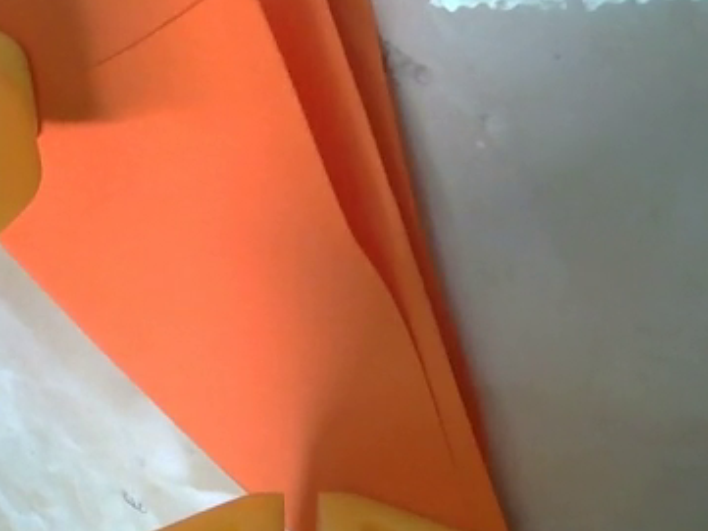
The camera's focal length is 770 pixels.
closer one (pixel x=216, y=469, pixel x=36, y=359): Pixel x=216, y=469.
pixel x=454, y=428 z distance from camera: 0.078 m.
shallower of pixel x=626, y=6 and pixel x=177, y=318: Pixel x=626, y=6.
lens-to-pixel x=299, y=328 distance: 0.085 m.
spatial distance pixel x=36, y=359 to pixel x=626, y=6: 0.106 m.
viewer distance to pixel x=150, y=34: 0.085 m.
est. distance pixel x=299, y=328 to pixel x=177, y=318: 0.021 m.
